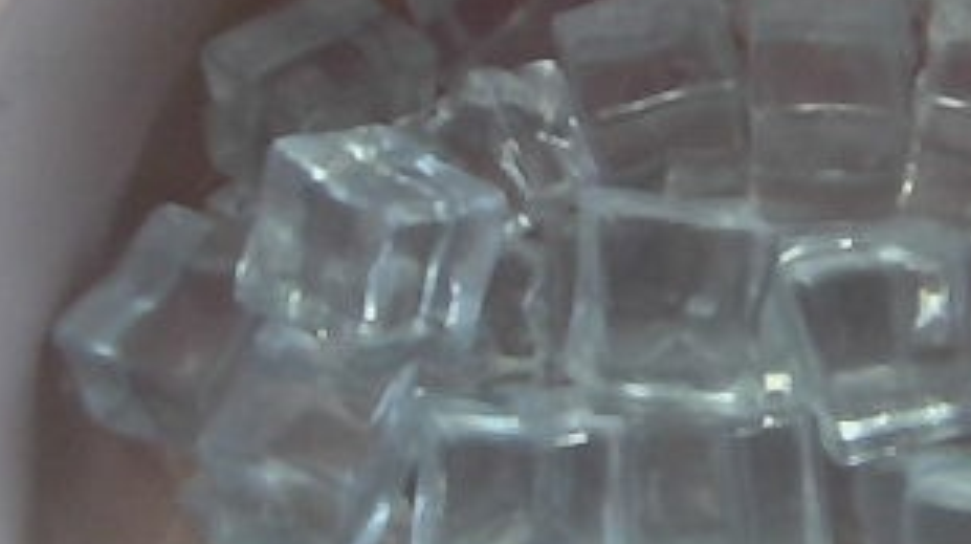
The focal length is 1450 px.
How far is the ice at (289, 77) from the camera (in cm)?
18.7
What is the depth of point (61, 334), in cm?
17.7
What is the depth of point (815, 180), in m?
0.183
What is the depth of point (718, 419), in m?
0.176
